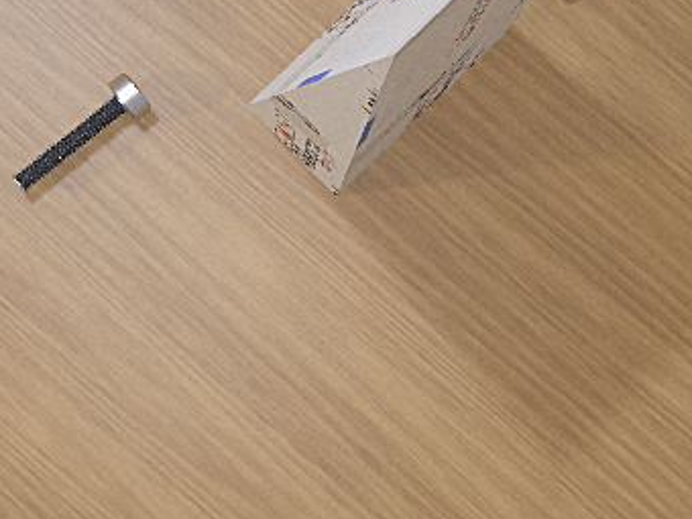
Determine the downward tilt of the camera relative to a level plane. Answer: 84°
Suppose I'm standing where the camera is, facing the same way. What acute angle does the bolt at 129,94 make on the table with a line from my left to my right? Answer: 40°
